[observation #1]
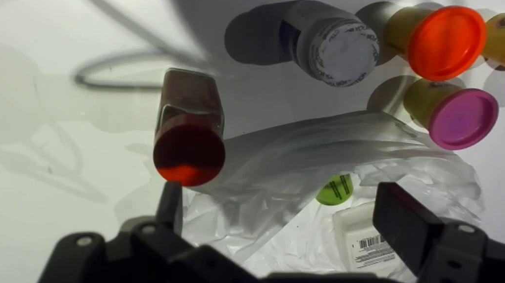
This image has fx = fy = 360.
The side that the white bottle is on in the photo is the right.
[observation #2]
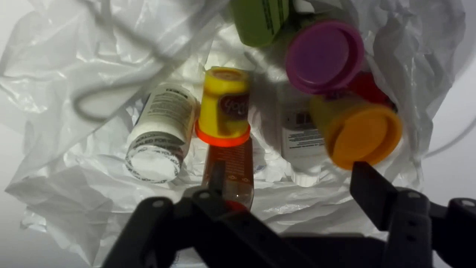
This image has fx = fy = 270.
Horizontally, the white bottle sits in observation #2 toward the left.
